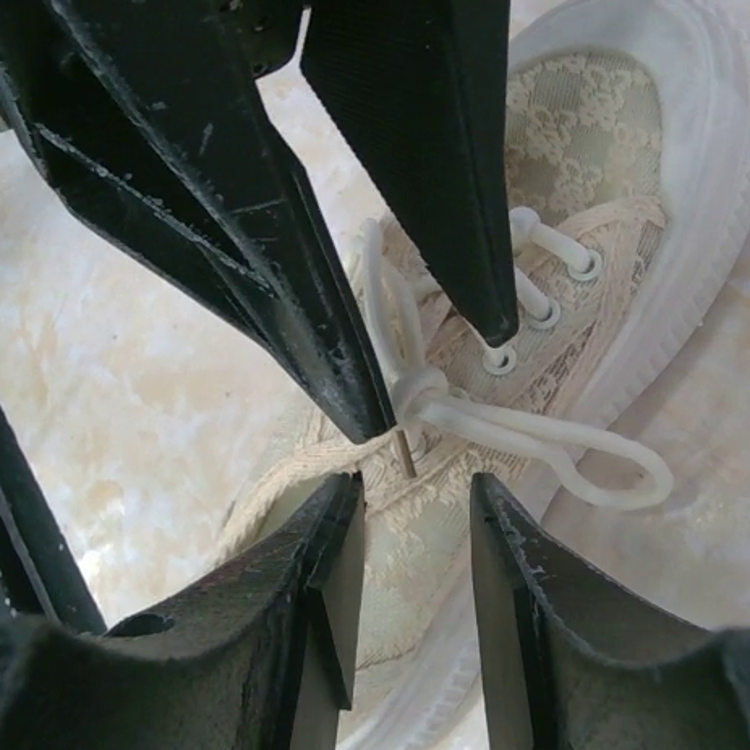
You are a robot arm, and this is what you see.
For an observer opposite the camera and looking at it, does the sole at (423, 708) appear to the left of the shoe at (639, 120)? no
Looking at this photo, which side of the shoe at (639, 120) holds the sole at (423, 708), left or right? left
